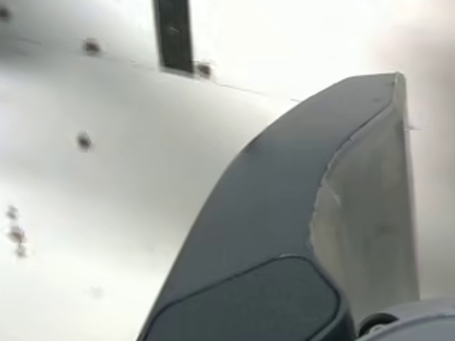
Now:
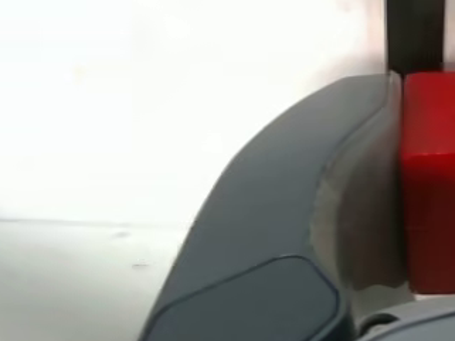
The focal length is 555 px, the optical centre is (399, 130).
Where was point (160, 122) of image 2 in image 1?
[371, 32]
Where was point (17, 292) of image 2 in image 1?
[213, 142]
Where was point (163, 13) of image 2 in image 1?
out of view
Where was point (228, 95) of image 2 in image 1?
[427, 21]
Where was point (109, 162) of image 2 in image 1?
[322, 54]
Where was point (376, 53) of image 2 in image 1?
out of view
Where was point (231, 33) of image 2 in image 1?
out of view
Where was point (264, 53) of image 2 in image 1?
out of view
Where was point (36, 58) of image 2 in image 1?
out of view
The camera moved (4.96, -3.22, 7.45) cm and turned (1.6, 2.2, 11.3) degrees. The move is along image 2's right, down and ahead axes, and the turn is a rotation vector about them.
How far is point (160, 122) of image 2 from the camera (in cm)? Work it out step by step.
Match in image 1: (371, 32)
Lens distortion: small
With the camera's turn undone = (371, 32) rotated by (-1.6, -2.2, -11.3) degrees = (333, 57)
Shift in x = 333 - 160 = 173 px
Pixels from centre = 333 - 399 = -66 px
Depth = (focal length × move right - pixels from centre × move ahead) / shift = (555 × 4.96 - (-66) × 7.45) / 173 = (2752.8 - (-491.7)) / 173 = 3244.5 / 173 = 18.8 cm
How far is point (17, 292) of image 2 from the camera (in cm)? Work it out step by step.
Match in image 1: (213, 142)
Lens distortion: too large to triangulate
Estimated depth ≈ 23.4 cm
